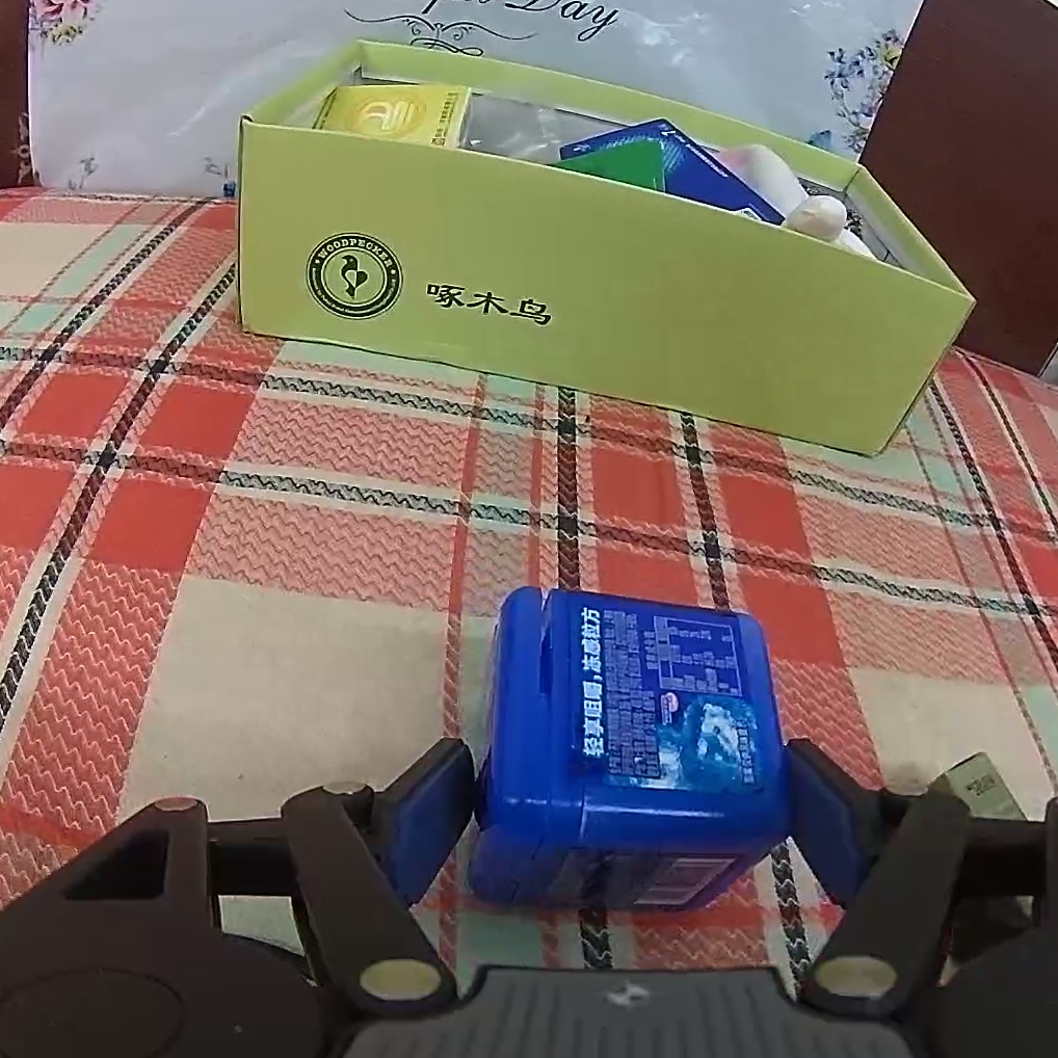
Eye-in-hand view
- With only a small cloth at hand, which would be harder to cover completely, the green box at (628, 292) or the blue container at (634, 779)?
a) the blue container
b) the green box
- b
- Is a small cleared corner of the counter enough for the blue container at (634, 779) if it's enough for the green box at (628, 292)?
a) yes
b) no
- a
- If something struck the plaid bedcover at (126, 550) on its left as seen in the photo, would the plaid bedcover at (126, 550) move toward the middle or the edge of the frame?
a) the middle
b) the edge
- a
